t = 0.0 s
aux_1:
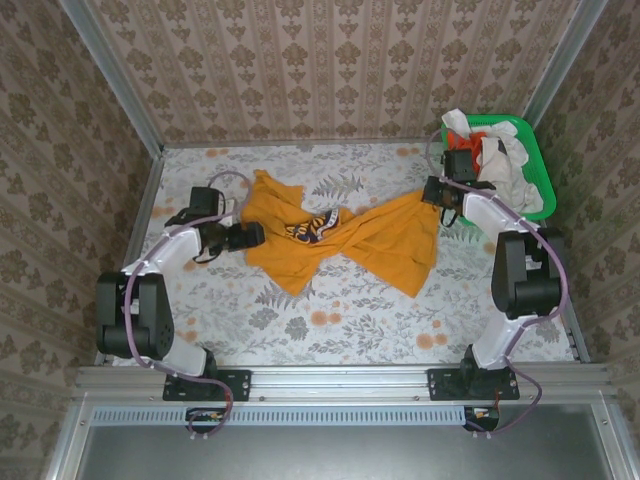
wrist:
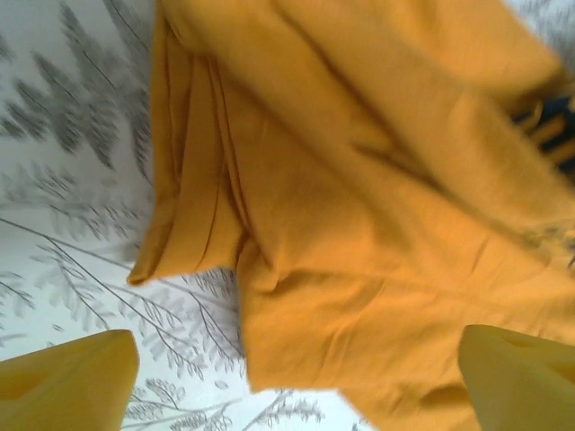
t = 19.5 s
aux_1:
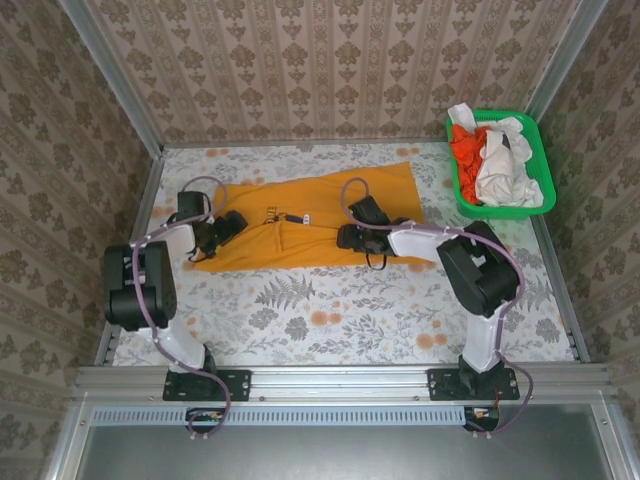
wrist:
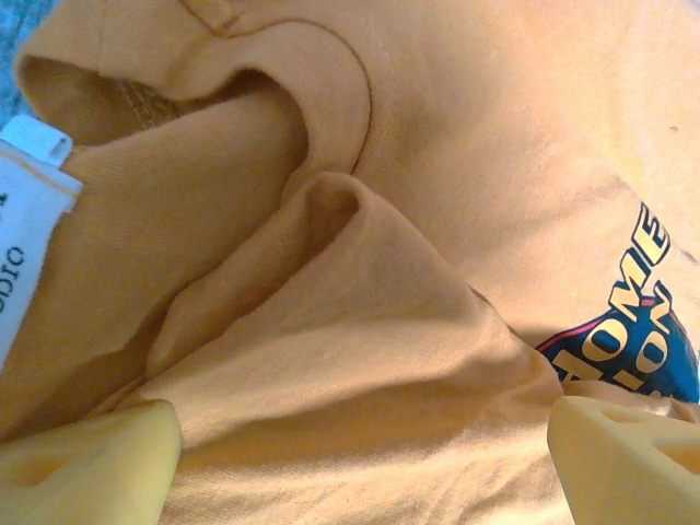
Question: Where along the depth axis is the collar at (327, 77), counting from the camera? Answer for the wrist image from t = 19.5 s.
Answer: ~8.7 cm

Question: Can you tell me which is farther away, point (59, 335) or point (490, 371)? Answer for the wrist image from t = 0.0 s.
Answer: Point (59, 335)

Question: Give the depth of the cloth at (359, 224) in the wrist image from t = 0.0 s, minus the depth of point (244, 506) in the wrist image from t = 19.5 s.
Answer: 5.8 cm

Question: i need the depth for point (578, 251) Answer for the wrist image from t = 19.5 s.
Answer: ~13.6 cm

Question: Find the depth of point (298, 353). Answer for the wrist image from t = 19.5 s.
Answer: ~8.8 cm

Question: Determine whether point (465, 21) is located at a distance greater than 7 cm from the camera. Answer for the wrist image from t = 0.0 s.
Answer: Yes

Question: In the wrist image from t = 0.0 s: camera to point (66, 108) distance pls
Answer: ~13.2 cm

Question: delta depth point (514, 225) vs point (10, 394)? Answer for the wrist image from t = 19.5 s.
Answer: ~4.6 cm

